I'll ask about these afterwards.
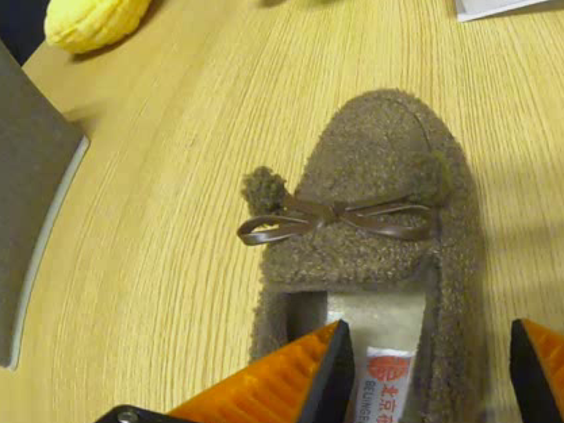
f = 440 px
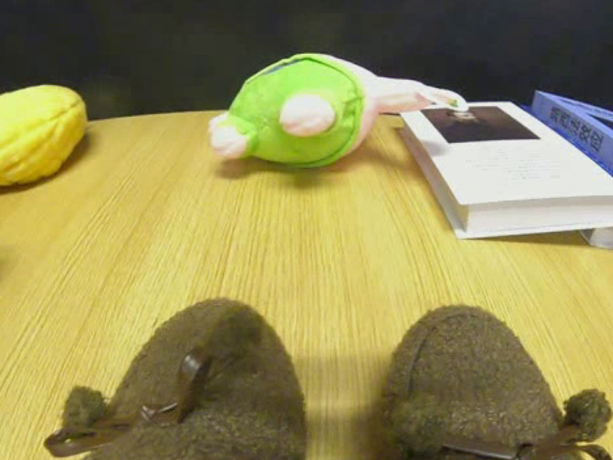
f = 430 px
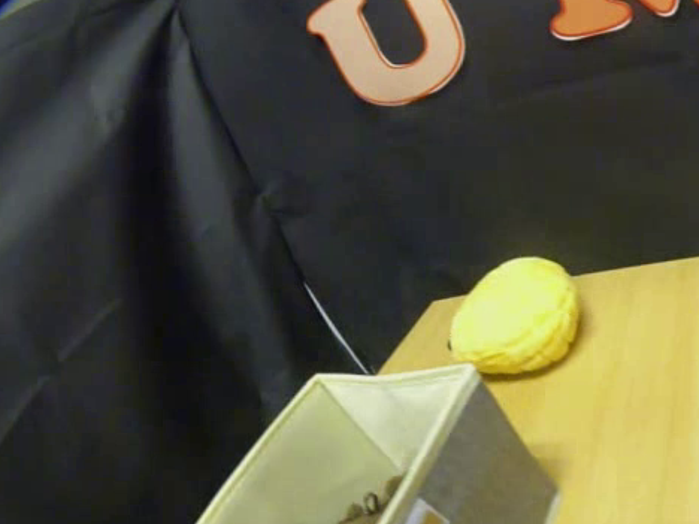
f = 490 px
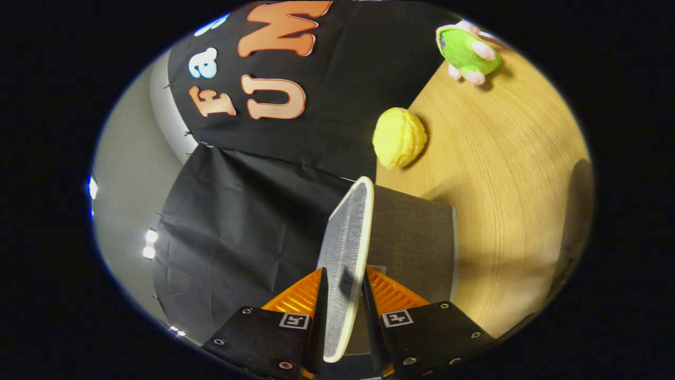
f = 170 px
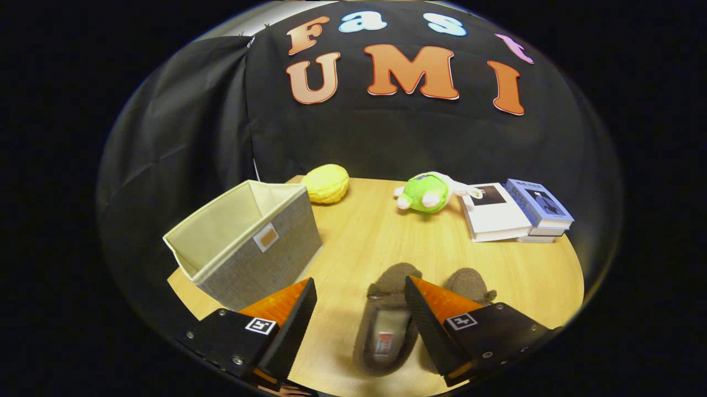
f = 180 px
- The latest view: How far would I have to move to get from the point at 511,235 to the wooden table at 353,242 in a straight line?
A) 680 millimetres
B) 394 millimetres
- B)
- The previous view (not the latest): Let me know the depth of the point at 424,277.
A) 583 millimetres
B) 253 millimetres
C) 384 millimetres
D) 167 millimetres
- D)
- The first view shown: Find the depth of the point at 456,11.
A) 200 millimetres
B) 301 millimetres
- B)
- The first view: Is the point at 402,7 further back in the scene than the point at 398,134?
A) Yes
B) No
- A)
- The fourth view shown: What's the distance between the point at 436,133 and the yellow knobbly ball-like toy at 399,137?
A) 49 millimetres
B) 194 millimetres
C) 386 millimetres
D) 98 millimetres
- D)
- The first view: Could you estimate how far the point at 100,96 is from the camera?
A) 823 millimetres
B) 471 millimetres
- B)
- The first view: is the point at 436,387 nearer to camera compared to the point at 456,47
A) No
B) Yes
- B)
